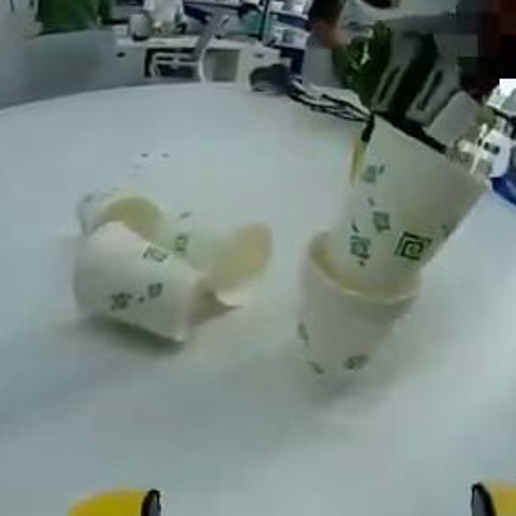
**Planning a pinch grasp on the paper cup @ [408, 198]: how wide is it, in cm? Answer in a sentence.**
The paper cup @ [408, 198] is roughly 5.9 centimetres across.

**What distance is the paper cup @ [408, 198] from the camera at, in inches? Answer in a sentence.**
The camera sees the paper cup @ [408, 198] at a depth of 7.2 inches.

